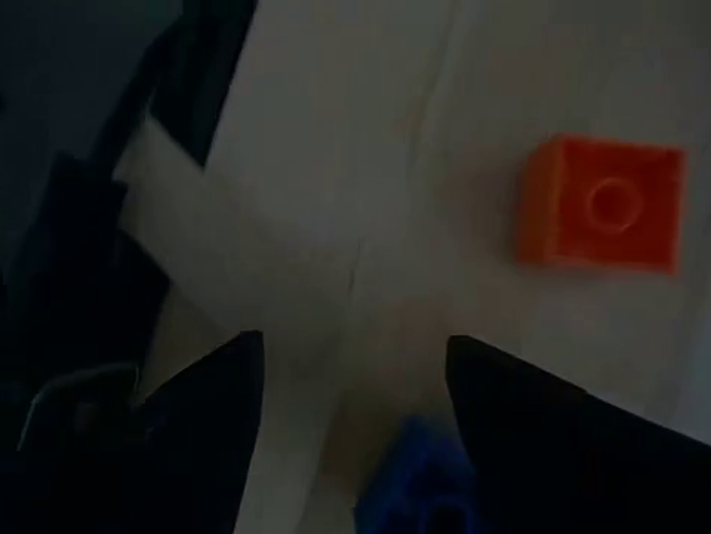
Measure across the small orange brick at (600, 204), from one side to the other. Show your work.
Real size ≈ 3.1 cm
Edges: (594, 265), (607, 140)
Size in pixels = √((607 - 594)² + (265 - 140)²) = 126 px
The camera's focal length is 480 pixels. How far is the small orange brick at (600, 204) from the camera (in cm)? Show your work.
Depth = focal length × real size / size in pixels = 480 × 3.1 / 126 = 11.8 cm
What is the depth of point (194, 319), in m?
0.139
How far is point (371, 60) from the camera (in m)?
0.141
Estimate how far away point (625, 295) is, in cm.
13.6
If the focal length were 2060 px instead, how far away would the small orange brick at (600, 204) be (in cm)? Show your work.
Depth = focal length × real size / size in pixels = 2060 × 3.1 / 126 = 50.7 cm
